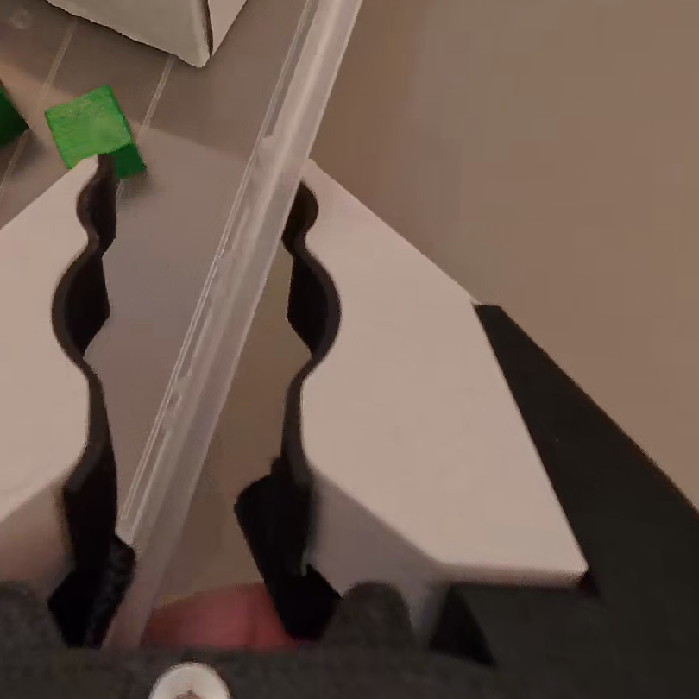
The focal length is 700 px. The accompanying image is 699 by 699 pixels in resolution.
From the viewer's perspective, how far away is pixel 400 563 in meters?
0.072

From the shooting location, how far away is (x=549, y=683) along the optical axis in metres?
0.065

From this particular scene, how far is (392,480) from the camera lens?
7.6 cm

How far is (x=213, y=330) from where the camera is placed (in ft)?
0.362

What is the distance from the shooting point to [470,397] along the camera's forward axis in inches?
3.39

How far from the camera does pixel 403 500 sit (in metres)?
0.075

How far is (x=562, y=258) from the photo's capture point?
21.0cm

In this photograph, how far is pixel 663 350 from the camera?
0.691 feet

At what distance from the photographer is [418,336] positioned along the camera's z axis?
9.3 centimetres
